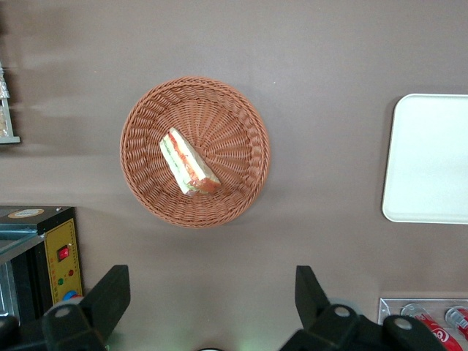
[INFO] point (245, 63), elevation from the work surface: 0.000 m.
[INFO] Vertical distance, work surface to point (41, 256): 0.119 m.
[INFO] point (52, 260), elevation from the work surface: 0.097 m.
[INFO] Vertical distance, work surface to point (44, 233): 0.107 m.
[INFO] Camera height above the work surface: 0.599 m.
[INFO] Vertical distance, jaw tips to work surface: 0.448 m.
